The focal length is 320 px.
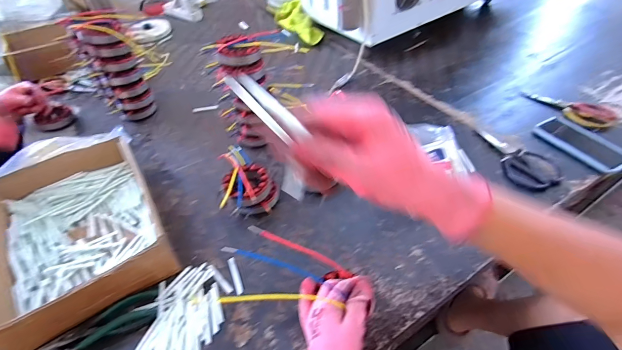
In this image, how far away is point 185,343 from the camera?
438mm

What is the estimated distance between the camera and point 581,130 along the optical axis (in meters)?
0.705

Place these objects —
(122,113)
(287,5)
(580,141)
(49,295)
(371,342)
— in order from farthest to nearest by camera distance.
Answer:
(287,5), (122,113), (580,141), (49,295), (371,342)

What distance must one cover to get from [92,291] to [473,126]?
0.788 metres

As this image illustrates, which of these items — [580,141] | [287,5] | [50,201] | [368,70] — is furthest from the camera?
[287,5]

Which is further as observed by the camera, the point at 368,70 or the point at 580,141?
the point at 368,70

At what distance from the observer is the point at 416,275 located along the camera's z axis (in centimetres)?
49.9

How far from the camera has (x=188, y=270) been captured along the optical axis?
52.2 centimetres

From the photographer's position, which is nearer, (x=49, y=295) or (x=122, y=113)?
(x=49, y=295)

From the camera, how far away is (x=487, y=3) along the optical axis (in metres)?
1.232

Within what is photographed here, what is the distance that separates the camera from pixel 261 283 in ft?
1.648

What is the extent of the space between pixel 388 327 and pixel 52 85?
3.560ft

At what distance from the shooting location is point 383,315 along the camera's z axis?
0.460m

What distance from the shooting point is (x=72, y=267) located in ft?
1.697

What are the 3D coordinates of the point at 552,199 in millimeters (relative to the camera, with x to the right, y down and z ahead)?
(444, 46, 584)

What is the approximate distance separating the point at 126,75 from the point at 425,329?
956mm

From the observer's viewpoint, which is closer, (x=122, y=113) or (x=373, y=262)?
(x=373, y=262)

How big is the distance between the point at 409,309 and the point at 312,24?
3.318ft

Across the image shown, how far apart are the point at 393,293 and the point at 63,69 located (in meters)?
1.173

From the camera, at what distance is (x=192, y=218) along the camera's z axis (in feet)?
1.967

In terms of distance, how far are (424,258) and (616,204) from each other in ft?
3.838

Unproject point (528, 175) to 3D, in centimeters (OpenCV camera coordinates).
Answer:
(42.2, 0.0, 61.9)

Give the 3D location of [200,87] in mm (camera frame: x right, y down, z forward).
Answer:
(-324, -255, 938)
